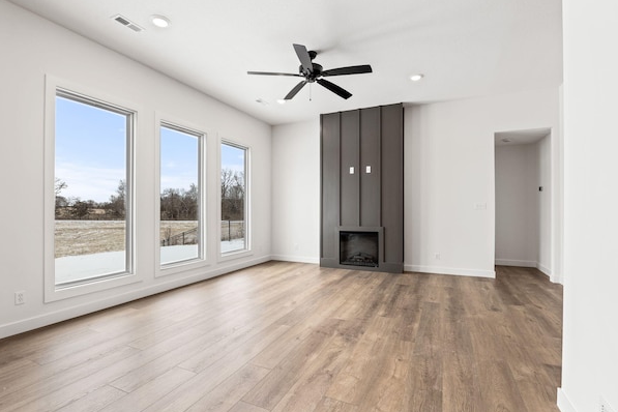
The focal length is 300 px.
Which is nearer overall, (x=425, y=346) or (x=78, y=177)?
(x=425, y=346)

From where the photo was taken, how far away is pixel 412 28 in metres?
3.15

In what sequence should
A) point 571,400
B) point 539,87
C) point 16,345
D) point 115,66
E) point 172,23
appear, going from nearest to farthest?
point 571,400, point 16,345, point 172,23, point 115,66, point 539,87

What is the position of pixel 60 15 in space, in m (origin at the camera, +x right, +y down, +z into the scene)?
(-2.42, -1.86, 2.89)

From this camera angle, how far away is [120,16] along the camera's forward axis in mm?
2901

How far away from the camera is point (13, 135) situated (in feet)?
8.88

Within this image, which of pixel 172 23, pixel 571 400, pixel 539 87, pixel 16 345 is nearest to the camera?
pixel 571 400

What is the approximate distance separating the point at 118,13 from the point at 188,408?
11.3 feet

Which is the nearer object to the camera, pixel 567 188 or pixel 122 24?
pixel 567 188

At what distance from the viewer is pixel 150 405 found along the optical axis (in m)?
1.71

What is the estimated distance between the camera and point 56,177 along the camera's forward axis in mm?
3116

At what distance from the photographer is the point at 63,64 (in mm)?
3088

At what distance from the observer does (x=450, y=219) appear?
536cm

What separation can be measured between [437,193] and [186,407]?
16.4 feet

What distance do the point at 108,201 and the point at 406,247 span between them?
4805 millimetres

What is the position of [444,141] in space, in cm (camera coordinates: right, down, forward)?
(243, -116, 542)

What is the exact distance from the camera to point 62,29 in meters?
3.09

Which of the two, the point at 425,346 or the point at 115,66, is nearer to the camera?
the point at 425,346

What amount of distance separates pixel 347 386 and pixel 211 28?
11.4 feet

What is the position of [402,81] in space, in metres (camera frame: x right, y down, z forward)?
(1.38, -1.86, 4.48)

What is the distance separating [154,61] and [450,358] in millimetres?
4576

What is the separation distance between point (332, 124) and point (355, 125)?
47 centimetres

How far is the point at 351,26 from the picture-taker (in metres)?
3.11
